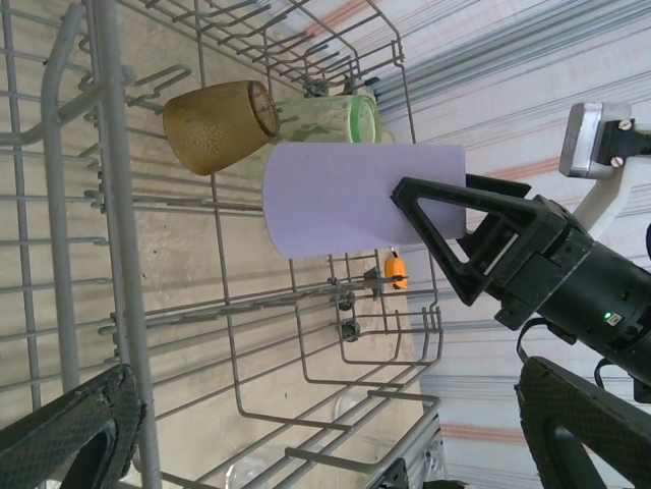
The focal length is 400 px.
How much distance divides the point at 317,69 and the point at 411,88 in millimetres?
296

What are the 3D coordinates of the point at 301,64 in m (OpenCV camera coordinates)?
(-0.033, -0.292, 0.653)

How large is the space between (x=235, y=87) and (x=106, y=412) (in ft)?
0.953

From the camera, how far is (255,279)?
0.479 m

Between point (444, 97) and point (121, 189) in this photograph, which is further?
point (444, 97)

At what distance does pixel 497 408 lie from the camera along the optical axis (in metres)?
0.819

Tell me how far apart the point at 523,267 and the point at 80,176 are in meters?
0.333

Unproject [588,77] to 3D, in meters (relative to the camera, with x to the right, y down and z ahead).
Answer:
(0.495, -0.303, 0.727)

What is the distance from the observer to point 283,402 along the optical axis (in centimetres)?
48.1

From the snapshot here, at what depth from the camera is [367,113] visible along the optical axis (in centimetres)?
38.6

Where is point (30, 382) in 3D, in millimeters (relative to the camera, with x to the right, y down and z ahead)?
(-197, 95, 265)

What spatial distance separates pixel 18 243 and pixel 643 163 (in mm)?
392

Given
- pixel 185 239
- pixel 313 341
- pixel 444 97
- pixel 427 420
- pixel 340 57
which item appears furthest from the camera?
pixel 444 97

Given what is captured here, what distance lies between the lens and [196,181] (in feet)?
1.394

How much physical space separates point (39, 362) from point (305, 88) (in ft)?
1.528

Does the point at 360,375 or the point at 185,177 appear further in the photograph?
the point at 360,375

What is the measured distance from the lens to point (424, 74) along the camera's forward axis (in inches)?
34.19

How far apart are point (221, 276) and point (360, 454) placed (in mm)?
373

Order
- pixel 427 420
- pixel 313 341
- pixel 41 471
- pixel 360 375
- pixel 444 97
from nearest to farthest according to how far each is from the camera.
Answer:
pixel 41 471
pixel 427 420
pixel 313 341
pixel 360 375
pixel 444 97

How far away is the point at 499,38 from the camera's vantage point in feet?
2.555

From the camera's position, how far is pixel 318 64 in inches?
27.59

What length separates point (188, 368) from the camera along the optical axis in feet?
1.252
